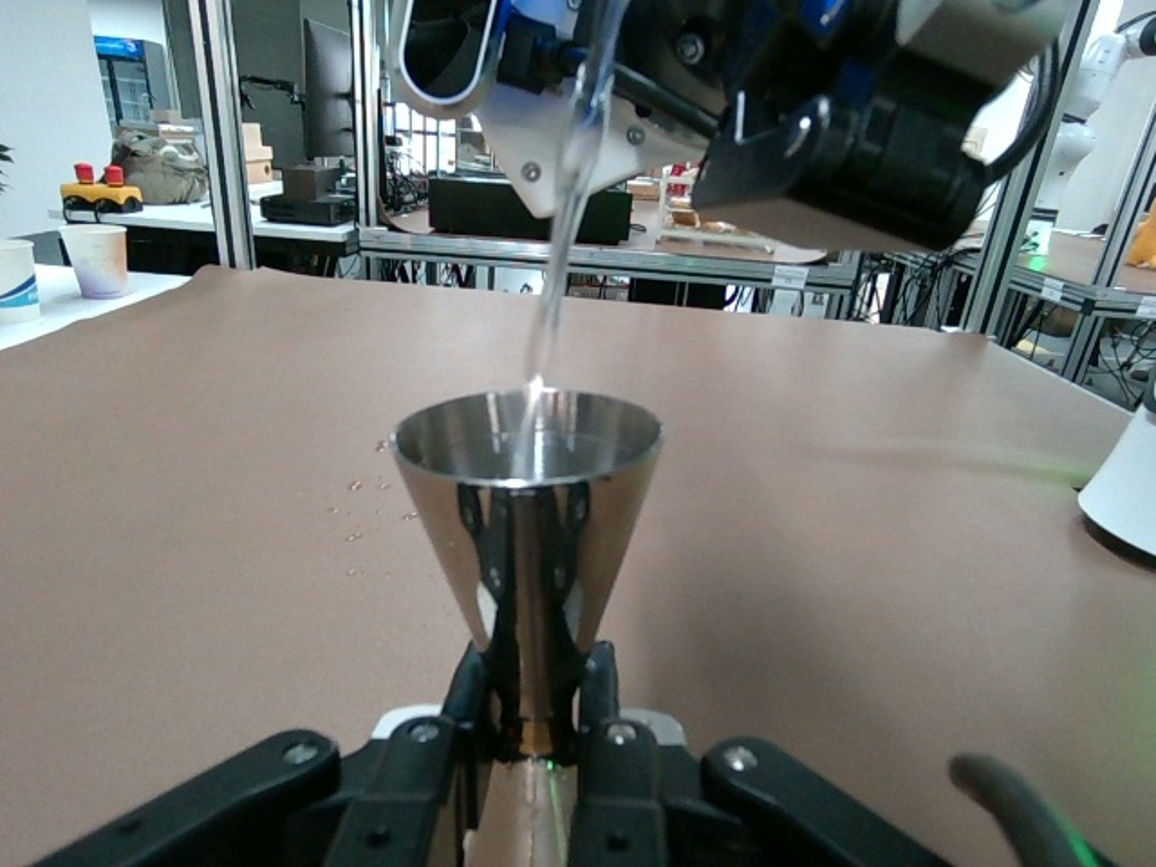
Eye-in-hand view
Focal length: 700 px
From the camera's viewpoint, the closer of the steel cone jigger and the cup seen at x=98, y=251 is the steel cone jigger.
The length of the cup seen at x=98, y=251 is about 0.09 m.
